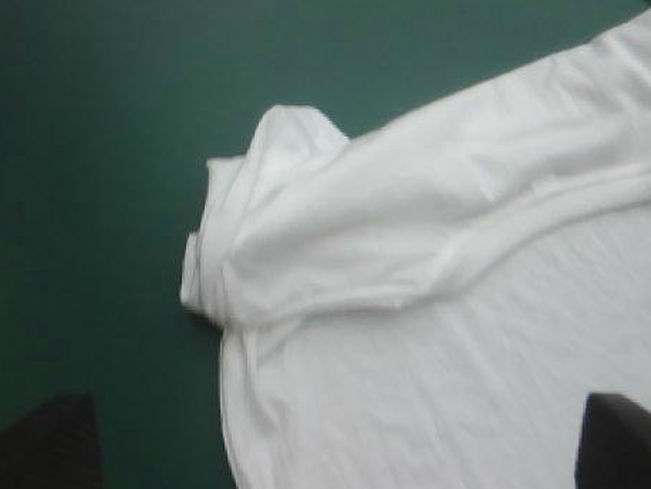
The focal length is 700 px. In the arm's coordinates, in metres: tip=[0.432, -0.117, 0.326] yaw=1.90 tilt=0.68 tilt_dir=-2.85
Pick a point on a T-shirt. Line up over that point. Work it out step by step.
T-shirt: pixel (424, 285)
Going straight down, the gripper lands at: (334, 474)
Error right in the image: about 0.051 m
Error up in the image: about 0.096 m
Image right, in the arm's axes = (cos(yaw), sin(yaw)) = (cos(1.90), sin(1.90)) = (-0.323, 0.946)
Image up, in the arm's axes = (-sin(yaw), cos(yaw)) = (-0.946, -0.323)
Move = error right * image right + error up * image up = 0.051 * (-0.323, 0.946) + 0.096 * (-0.946, -0.323) = (-0.107, 0.017) m
Goal = tip + move = (0.432, -0.117) + (-0.107, 0.017) = (0.325, -0.100) m
Length of the move = sqrt((-0.107)^2 + 0.017^2) = 0.108 m
Lined up already (within 0.02 m)? 0.108 >= 0.02, so no
